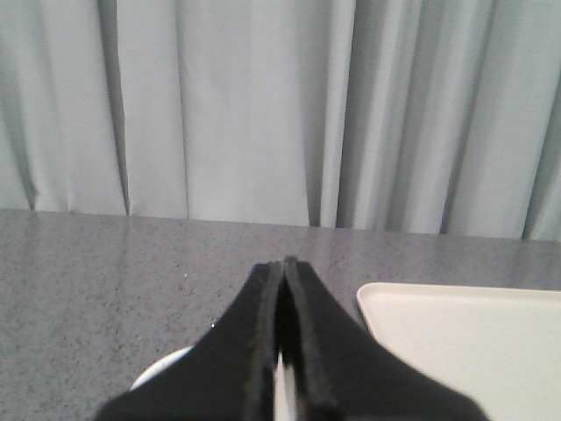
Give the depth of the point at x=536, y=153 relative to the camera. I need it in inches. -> 26.1
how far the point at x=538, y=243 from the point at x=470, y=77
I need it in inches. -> 11.1
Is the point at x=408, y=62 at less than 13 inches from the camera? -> No
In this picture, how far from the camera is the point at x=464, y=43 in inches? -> 24.1
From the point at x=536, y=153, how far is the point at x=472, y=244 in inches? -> 6.8
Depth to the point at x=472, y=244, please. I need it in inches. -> 25.8
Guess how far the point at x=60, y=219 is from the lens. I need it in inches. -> 24.5
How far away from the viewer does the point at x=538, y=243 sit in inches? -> 26.9
